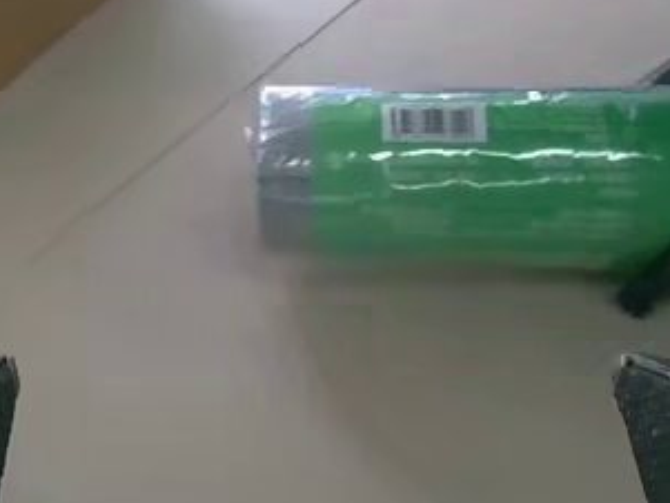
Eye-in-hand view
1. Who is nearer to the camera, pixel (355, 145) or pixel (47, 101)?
Pixel (355, 145).
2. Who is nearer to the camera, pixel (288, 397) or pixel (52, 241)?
Pixel (288, 397).
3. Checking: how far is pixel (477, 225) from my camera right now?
28cm.
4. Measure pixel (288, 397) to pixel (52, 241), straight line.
12cm.
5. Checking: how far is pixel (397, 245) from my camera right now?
28cm.
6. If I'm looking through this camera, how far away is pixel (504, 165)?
27cm.
